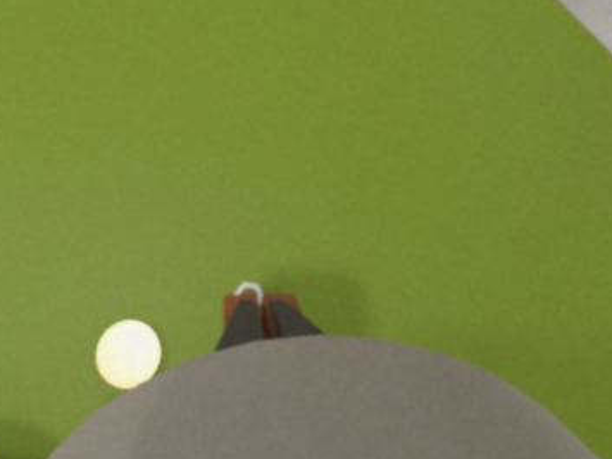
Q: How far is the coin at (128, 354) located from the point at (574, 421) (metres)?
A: 0.159 meters
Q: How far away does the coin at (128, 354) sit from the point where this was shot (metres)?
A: 0.153 meters
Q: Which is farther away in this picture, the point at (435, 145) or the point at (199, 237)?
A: the point at (435, 145)
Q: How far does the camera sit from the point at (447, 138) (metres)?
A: 0.202 meters
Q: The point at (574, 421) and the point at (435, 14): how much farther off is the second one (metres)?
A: 0.032 meters
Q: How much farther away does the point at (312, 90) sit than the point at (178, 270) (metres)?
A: 0.029 meters
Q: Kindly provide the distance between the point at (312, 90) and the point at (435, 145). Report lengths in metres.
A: 0.057 meters
